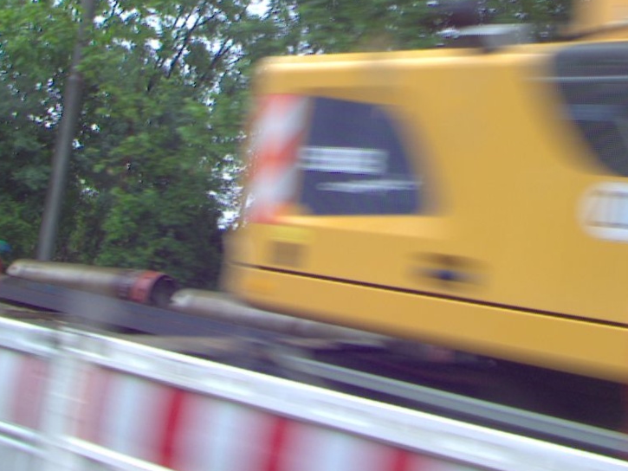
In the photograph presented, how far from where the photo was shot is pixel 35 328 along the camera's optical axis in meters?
10.9

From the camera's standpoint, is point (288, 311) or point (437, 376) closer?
point (288, 311)

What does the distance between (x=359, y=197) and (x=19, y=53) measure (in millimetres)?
14561

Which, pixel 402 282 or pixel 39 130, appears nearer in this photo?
pixel 402 282

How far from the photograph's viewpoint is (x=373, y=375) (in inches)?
162

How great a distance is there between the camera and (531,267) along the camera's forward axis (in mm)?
3026

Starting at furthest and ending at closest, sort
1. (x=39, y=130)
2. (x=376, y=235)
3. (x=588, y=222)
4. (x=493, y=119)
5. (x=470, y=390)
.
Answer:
(x=39, y=130) > (x=470, y=390) > (x=376, y=235) > (x=493, y=119) > (x=588, y=222)

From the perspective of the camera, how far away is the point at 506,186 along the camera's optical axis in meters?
3.10

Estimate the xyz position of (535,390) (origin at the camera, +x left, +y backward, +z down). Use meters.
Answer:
(-0.89, -3.48, 0.60)

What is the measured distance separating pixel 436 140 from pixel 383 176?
26 cm

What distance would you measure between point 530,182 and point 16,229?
14.8 m

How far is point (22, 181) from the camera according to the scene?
54.1 feet

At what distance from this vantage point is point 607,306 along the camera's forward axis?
9.34 feet

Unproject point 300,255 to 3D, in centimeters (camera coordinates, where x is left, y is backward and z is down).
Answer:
(6, -360, 8)

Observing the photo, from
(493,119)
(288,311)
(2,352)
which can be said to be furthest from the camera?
(2,352)

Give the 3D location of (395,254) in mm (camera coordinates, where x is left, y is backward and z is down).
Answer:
(-319, -3361, 70)

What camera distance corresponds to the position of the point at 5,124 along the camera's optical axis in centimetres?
1670

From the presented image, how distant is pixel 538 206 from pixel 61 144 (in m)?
15.5

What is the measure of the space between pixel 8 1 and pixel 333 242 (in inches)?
581

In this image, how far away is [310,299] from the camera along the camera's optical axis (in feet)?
11.7

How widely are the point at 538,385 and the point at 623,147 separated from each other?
115cm

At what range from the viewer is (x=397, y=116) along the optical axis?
3.44 meters

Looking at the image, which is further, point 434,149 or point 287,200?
point 287,200
